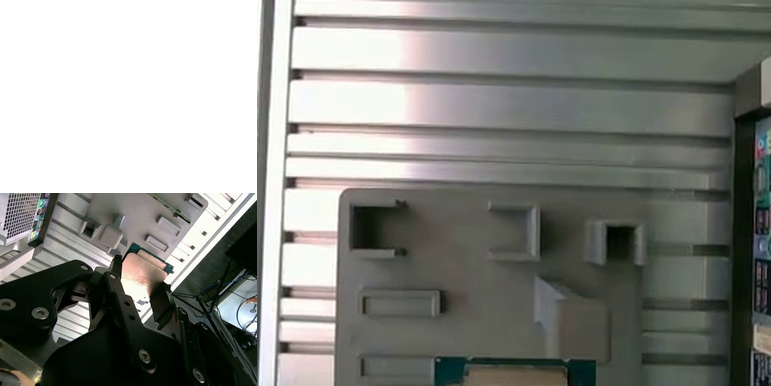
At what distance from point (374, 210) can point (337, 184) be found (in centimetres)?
3.6

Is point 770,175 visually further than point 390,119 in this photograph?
No

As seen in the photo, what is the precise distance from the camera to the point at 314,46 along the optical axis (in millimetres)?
409

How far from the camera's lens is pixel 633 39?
0.423 meters

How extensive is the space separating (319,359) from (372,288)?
0.225 ft

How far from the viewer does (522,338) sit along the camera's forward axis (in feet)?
1.311

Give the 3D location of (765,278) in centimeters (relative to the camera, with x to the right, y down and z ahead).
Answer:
(16.6, 5.7, 38.1)

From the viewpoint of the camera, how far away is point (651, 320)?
412 mm

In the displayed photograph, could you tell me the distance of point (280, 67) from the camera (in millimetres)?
406

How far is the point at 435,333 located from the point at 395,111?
0.530ft

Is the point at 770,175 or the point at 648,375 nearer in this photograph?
the point at 770,175

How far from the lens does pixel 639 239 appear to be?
36.9 cm

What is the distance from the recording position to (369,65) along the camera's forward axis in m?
0.410

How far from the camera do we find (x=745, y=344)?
396 millimetres

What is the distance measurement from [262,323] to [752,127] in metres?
0.375

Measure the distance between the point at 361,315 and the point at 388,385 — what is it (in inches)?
2.06

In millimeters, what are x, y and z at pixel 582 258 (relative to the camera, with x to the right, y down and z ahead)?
(48, 47, 406)

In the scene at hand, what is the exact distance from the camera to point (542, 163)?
414 mm

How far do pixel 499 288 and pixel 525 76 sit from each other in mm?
155

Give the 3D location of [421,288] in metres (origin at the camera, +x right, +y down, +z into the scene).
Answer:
(-0.066, 0.068, 0.396)
